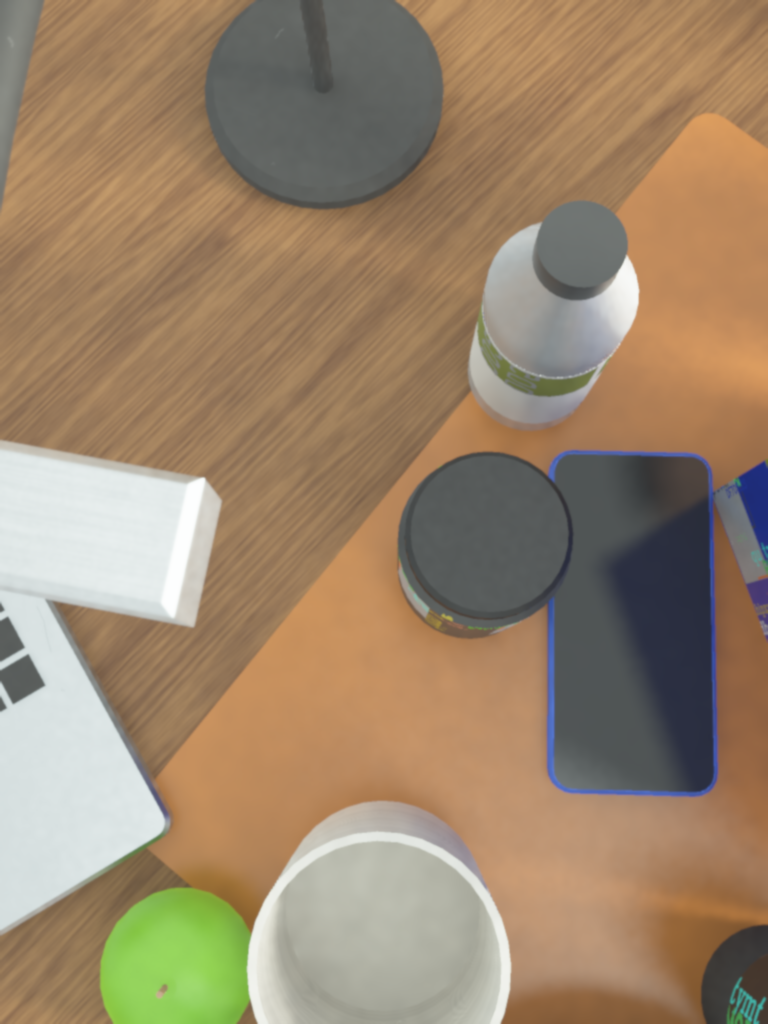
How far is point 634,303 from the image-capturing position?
16.36 inches

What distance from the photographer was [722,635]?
506 millimetres

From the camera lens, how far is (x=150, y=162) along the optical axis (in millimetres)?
544

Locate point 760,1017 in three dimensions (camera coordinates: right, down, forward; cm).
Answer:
(13.6, 18.3, 41.2)

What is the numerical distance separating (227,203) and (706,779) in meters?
0.341

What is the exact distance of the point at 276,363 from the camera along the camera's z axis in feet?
1.733

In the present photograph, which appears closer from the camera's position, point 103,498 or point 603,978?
point 103,498

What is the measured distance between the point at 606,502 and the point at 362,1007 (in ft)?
0.790

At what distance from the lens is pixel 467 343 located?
1.735 ft

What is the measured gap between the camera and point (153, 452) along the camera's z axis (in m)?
0.523

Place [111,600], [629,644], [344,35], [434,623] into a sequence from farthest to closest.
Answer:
[344,35] → [629,644] → [434,623] → [111,600]

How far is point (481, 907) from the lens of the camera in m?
0.473

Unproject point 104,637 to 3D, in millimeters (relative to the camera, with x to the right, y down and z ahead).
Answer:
(-125, 56, 510)

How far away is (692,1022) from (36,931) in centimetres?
28.3

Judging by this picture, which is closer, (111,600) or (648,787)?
(111,600)

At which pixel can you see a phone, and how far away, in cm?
(634, 628), 49.9 cm

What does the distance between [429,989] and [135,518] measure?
353 mm

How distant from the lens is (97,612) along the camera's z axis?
51.2cm
